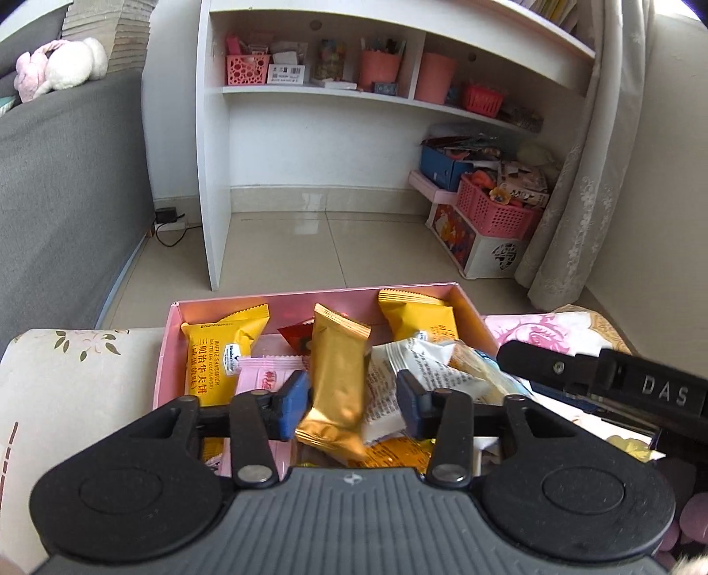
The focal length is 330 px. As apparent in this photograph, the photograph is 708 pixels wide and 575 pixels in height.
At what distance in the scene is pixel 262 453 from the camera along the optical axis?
0.222ft

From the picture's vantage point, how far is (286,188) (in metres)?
1.012

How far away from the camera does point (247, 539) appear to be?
4.2 cm

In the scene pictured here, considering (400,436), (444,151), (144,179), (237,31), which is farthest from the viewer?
(444,151)

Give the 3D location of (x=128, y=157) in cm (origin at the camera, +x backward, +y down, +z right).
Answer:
(-61.3, -35.1, -54.4)

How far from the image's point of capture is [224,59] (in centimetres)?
55.2

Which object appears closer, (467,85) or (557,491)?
(557,491)

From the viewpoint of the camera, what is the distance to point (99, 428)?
0.175 metres

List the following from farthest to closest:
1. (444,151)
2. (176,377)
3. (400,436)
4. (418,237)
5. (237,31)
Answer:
(418,237)
(444,151)
(237,31)
(176,377)
(400,436)

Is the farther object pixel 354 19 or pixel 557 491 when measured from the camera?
pixel 354 19

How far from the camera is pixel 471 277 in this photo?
93.1 cm

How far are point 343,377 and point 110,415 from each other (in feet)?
0.595

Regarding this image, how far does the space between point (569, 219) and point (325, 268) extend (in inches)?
25.01

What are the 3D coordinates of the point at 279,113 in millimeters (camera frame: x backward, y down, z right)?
(-842, -551, -210)

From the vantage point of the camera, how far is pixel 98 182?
0.488m

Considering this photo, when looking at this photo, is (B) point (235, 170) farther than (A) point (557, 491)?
Yes

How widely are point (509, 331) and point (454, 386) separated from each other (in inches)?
7.41

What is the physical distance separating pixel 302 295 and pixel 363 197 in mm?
915

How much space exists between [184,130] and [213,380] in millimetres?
872

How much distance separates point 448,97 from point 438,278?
1.752 feet

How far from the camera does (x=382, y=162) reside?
1.025 metres

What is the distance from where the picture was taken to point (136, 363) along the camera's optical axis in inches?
8.81

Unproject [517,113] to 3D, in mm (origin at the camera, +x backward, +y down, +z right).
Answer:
(-784, -568, 499)
